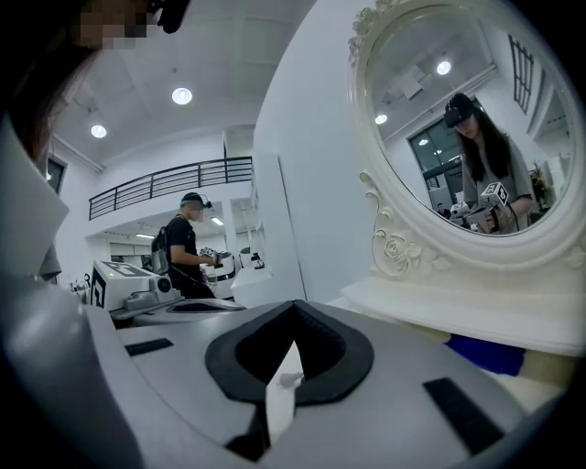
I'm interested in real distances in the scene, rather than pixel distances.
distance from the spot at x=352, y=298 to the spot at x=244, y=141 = 4.88m
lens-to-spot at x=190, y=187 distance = 3.11m
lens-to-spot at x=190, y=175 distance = 3.13m
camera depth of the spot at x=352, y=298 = 0.31m
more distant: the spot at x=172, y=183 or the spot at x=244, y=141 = The spot at x=244, y=141
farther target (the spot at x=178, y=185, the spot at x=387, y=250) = The spot at x=178, y=185
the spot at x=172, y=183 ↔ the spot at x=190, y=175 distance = 0.57m
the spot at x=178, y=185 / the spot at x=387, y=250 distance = 4.51m
